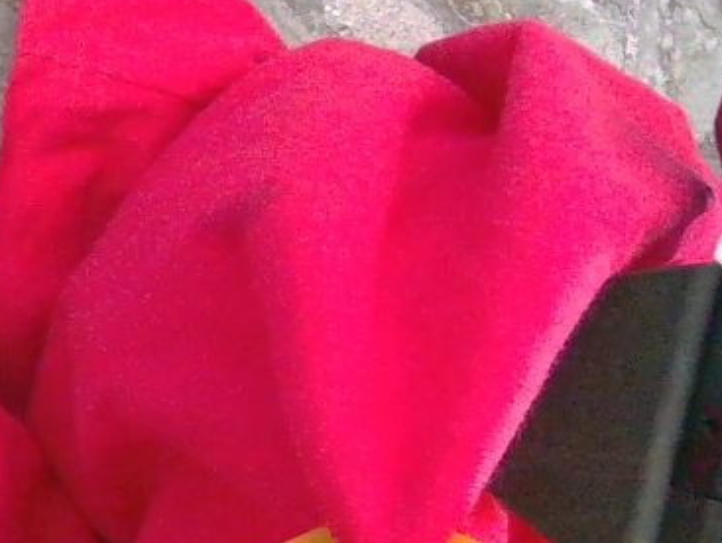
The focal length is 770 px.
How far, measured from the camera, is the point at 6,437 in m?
0.172

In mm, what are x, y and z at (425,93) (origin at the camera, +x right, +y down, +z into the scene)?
(12, -32, 139)

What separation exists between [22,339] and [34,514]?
0.041 metres

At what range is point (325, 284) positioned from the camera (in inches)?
3.95

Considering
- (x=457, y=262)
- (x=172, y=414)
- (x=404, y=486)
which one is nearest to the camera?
(x=404, y=486)

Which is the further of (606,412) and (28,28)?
(28,28)

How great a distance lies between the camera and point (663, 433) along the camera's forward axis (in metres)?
0.132

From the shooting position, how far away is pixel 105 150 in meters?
0.198

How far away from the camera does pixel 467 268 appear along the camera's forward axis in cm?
9.9

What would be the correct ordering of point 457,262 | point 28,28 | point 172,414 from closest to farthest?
point 457,262 → point 172,414 → point 28,28

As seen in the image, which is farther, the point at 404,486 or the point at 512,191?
the point at 512,191

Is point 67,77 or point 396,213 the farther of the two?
point 67,77

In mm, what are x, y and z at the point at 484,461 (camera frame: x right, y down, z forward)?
(13, 20, 81)

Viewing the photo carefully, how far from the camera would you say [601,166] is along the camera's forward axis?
0.375 ft

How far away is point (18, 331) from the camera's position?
7.26 inches

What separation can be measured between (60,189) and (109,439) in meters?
0.070

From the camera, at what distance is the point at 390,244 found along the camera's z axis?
108 millimetres

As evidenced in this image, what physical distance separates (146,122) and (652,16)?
275 millimetres

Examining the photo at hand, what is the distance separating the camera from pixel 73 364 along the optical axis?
0.543 feet

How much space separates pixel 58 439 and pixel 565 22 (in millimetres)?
269

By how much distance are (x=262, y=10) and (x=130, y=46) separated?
2.19 inches

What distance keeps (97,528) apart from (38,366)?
0.040m

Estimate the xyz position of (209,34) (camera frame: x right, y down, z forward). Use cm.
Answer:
(-4.3, -6.7, 22.0)
